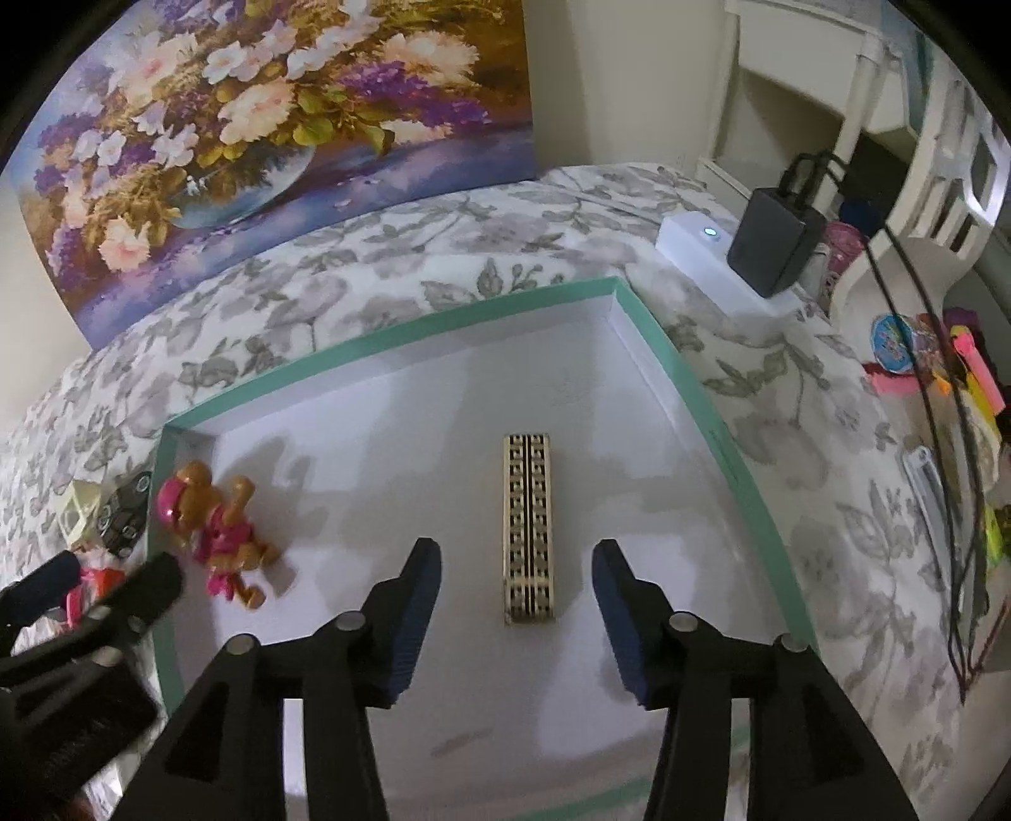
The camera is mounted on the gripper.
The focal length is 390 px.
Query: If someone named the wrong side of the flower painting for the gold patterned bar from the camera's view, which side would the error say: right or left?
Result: Left.
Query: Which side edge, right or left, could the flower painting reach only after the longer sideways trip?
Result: Right.
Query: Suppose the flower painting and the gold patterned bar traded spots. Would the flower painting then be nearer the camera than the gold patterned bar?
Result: Yes.
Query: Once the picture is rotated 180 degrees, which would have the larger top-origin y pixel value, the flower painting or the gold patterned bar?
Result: The flower painting.
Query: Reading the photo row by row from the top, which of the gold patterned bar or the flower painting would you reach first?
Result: The flower painting.
